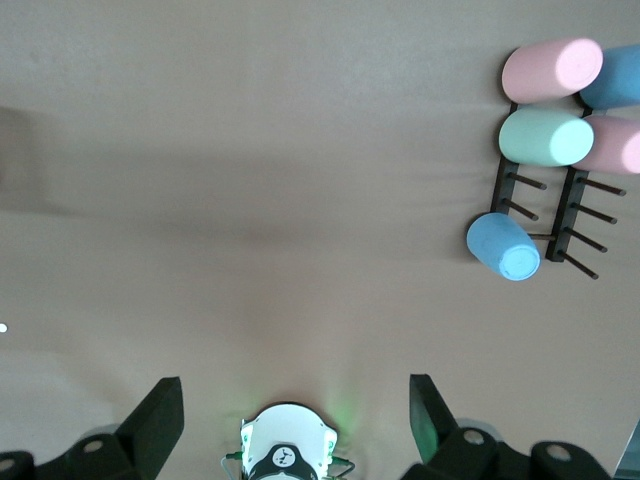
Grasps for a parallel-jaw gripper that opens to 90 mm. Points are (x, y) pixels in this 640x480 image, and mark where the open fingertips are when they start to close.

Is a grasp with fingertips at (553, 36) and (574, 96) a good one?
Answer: Yes

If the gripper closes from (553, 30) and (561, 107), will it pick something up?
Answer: Yes

